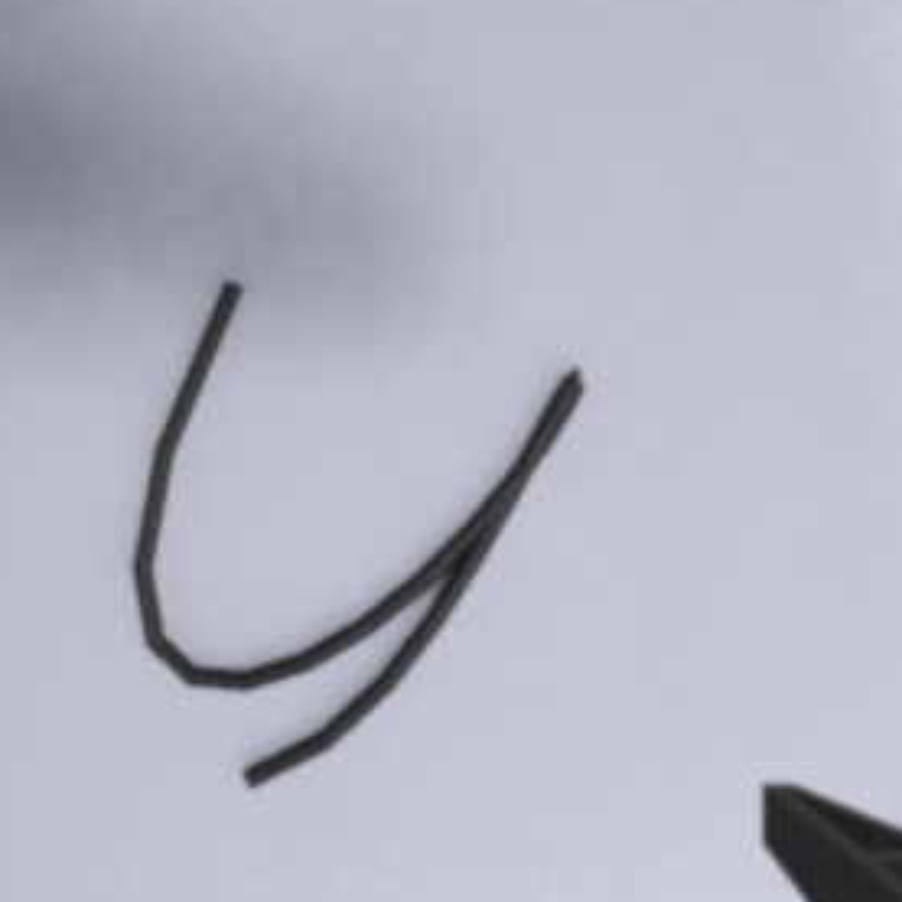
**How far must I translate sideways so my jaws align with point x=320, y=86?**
Right 0.4 inches.

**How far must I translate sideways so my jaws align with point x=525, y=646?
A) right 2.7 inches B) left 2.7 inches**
A

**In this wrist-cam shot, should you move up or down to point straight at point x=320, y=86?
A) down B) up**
B

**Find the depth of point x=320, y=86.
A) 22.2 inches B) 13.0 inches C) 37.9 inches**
B

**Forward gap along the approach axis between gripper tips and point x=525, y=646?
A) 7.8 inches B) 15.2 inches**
A

